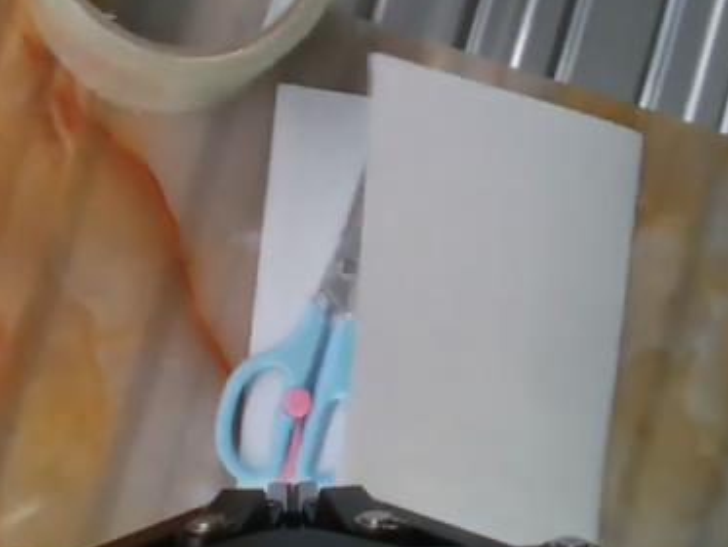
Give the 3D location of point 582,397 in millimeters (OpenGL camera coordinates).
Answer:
(85, -48, -353)

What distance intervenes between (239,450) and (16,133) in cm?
13.1

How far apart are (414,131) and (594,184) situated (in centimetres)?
7.7

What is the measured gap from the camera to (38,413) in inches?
11.38

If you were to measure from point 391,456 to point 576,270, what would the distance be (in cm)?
10.2

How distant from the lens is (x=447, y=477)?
1.101 feet

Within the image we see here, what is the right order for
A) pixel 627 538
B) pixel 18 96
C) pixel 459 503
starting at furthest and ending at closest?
pixel 627 538, pixel 459 503, pixel 18 96

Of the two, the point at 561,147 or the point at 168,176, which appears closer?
the point at 168,176

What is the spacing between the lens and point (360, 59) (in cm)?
32.0

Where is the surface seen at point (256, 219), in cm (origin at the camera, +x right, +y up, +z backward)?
(-3.8, 1.9, -31.0)

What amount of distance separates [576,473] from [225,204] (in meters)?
0.173

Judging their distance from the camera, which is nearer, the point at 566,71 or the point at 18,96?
the point at 18,96

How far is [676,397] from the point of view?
1.203 ft

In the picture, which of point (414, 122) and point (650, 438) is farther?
point (650, 438)

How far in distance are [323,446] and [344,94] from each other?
12.7cm

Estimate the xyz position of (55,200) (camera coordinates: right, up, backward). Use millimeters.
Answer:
(-103, 24, -288)

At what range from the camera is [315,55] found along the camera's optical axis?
315 millimetres

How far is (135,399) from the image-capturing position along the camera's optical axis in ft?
0.981

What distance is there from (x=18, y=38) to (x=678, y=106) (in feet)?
0.829

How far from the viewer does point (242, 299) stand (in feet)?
1.014

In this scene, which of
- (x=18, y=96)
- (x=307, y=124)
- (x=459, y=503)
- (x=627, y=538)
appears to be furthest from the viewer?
(x=627, y=538)

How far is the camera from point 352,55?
31.9cm

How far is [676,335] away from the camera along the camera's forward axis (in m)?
0.365
